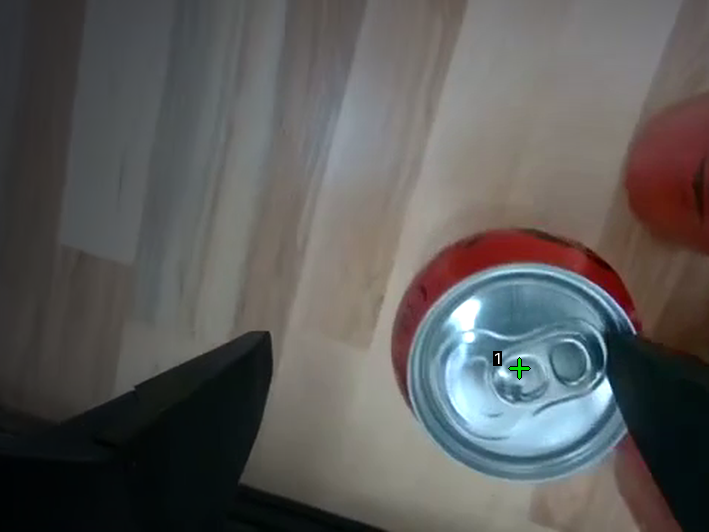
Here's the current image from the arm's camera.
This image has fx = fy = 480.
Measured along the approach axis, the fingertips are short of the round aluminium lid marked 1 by 1.0 cm.
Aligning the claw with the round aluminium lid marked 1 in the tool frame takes 2.1 cm to the right and 0.9 cm down.
